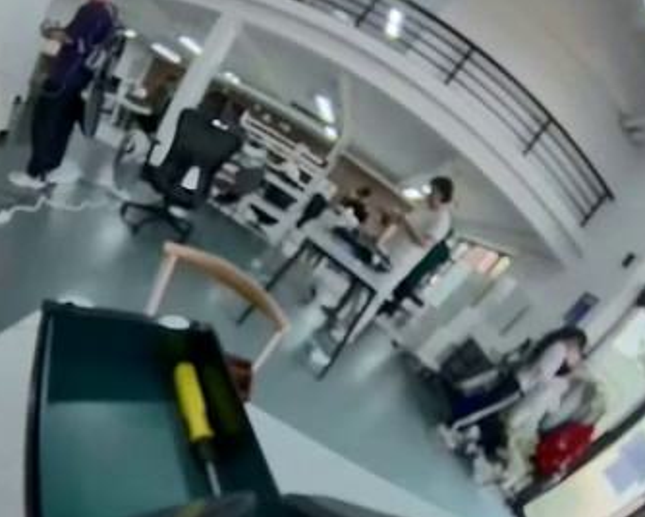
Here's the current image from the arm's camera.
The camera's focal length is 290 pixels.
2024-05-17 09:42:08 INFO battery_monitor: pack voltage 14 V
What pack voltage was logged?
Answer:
14 V
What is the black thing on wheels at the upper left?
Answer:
An office chair.
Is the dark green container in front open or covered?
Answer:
It is open at the top.
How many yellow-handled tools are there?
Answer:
There is one.
Please report the distance between the lens and the screwdriver located at column 194, row 406. (in meters)
Answer:
0.21 metres.
In this picture, how far from the camera is the spot located at column 103, row 427 (meters)?
Answer:
0.16 metres.
Point column 97, row 269 and point column 524, row 373: which one is nearer to the camera?
Answer:
Point column 97, row 269.
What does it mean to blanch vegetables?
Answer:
Boil them briefly, then cool in ice water.
